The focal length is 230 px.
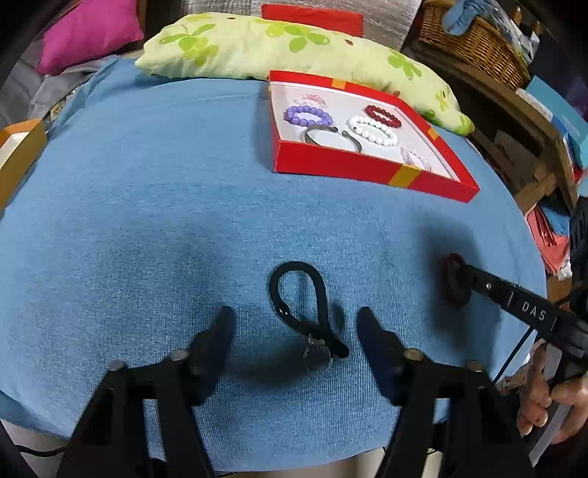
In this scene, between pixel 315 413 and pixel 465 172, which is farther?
pixel 465 172

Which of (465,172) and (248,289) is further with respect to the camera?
(465,172)

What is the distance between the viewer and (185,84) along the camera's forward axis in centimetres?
28.9

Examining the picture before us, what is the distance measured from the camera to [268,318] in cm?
12.7

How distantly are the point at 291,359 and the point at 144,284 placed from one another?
0.102 m

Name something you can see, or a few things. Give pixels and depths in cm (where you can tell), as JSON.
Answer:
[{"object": "red box", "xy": [349, 169], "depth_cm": 18.5}, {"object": "blue cloth", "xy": [147, 221], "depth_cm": 14.0}, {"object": "black cord bracelet", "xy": [320, 291]}, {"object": "wicker basket", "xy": [474, 40]}, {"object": "green flowered pillow", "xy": [257, 44]}]

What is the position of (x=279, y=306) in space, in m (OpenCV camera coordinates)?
(-0.008, 0.031, 0.129)

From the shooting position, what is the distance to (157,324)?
4.35 inches

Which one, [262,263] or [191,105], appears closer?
[262,263]

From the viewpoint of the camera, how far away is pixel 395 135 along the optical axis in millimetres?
255

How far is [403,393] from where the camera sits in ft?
0.205

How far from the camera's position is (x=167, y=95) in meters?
0.261

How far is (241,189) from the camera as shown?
6.63 inches

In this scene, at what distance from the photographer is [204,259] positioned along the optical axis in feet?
0.443

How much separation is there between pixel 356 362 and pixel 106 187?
0.247 m

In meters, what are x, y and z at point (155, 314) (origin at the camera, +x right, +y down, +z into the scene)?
(-0.083, 0.037, 0.113)

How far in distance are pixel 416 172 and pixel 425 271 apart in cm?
9.8

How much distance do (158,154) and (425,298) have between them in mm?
271
